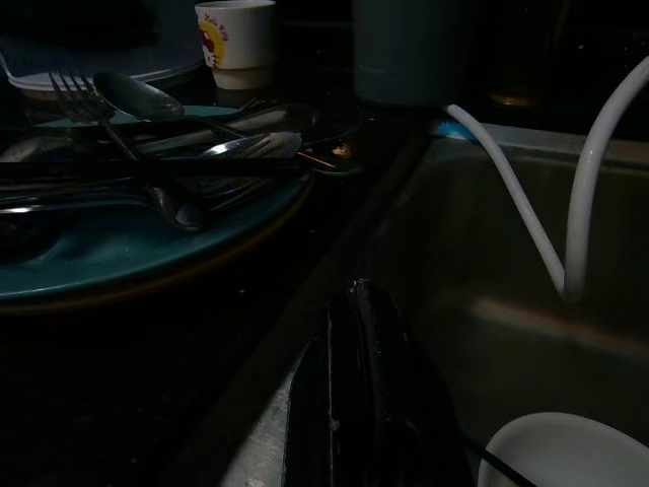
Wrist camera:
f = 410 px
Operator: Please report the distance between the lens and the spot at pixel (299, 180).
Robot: approximately 7.7 inches
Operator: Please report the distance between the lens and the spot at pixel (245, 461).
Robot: approximately 5.5 inches
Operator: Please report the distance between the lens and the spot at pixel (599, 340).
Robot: approximately 15.6 inches
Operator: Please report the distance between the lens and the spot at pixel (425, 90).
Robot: approximately 14.3 inches
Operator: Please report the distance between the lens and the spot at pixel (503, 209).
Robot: approximately 14.5 inches
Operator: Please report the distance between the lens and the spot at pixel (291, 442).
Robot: approximately 2.6 inches
